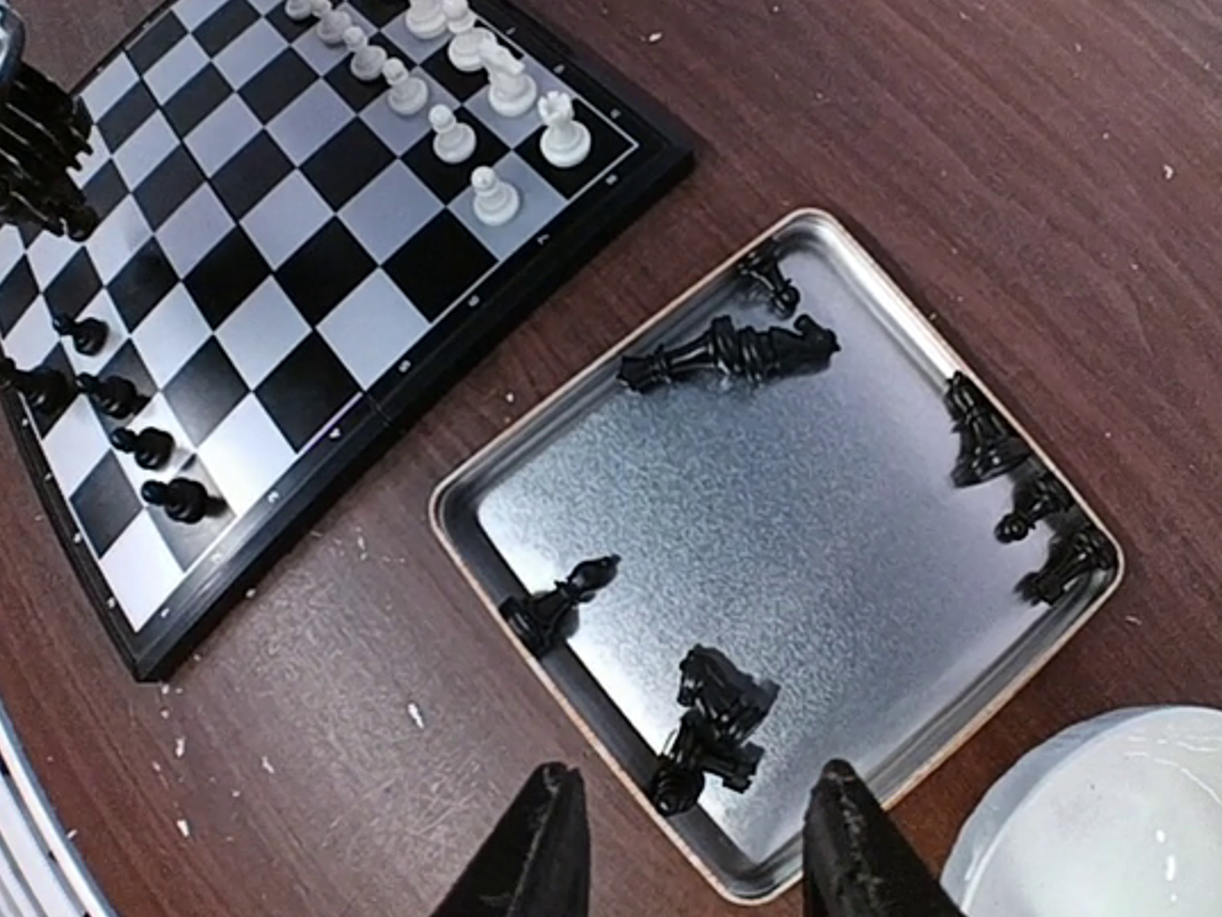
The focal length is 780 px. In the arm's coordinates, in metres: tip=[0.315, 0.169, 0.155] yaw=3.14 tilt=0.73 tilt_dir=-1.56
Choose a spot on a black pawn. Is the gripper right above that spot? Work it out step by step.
Black pawn: at (151, 445)
Spot straight below the gripper: (700, 701)
Gap right in the picture: about -0.196 m
Gap up in the picture: about 0.077 m
Picture right, in the arm's axes = (cos(yaw), sin(yaw)) = (cos(3.14), sin(3.14)) = (-1.000, 0.002)
Picture up, in the arm's axes = (-sin(yaw), cos(yaw)) = (-0.002, -1.000)
Move = gap right * picture right + gap up * picture up = -0.196 * (-1.000, 0.002) + 0.077 * (-0.002, -1.000) = (0.196, -0.077) m
Goal = tip + move = (0.315, 0.169) + (0.196, -0.077) = (0.511, 0.092) m
Length of the move = sqrt(0.196^2 + (-0.077)^2) = 0.211 m
Lined up (within 0.02 m)? 0.211 >= 0.02, so no
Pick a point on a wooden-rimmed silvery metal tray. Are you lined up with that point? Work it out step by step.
Wooden-rimmed silvery metal tray: at (789, 525)
Spot straight below the gripper: (700, 701)
Gap right in the picture: about 0.030 m
Gap up in the picture: about 0.054 m
Picture right, in the arm's axes = (cos(yaw), sin(yaw)) = (cos(3.14), sin(3.14)) = (-1.000, 0.002)
Picture up, in the arm's axes = (-sin(yaw), cos(yaw)) = (-0.002, -1.000)
Move = gap right * picture right + gap up * picture up = 0.030 * (-1.000, 0.002) + 0.054 * (-0.002, -1.000) = (-0.030, -0.054) m
Goal = tip + move = (0.315, 0.169) + (-0.030, -0.054) = (0.285, 0.115) m
Length of the move = sqrt((-0.030)^2 + (-0.054)^2) = 0.062 m
Lined up (within 0.02 m)? 0.062 >= 0.02, so no
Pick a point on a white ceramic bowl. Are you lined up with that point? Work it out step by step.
White ceramic bowl: at (1154, 820)
Spot straight below the gripper: (700, 701)
Gap right in the picture: about 0.146 m
Gap up in the picture: about -0.055 m
Picture right, in the arm's axes = (cos(yaw), sin(yaw)) = (cos(3.14), sin(3.14)) = (-1.000, 0.002)
Picture up, in the arm's axes = (-sin(yaw), cos(yaw)) = (-0.002, -1.000)
Move = gap right * picture right + gap up * picture up = 0.146 * (-1.000, 0.002) + (-0.055) * (-0.002, -1.000) = (-0.146, 0.055) m
Goal = tip + move = (0.315, 0.169) + (-0.146, 0.055) = (0.169, 0.224) m
Length of the move = sqrt((-0.146)^2 + 0.055^2) = 0.156 m
Lined up (within 0.02 m)? 0.156 >= 0.02, so no
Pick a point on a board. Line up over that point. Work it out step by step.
Board: at (292, 274)
Spot straight below the gripper: (700, 701)
Gap right in the picture: about -0.144 m
Gap up in the picture: about 0.143 m
Picture right, in the arm's axes = (cos(yaw), sin(yaw)) = (cos(3.14), sin(3.14)) = (-1.000, 0.002)
Picture up, in the arm's axes = (-sin(yaw), cos(yaw)) = (-0.002, -1.000)
Move = gap right * picture right + gap up * picture up = -0.144 * (-1.000, 0.002) + 0.143 * (-0.002, -1.000) = (0.144, -0.143) m
Goal = tip + move = (0.315, 0.169) + (0.144, -0.143) = (0.459, 0.026) m
Length of the move = sqrt(0.144^2 + (-0.143)^2) = 0.203 m
Lined up to begin with (within 0.02 m)? 0.203 >= 0.02, so no
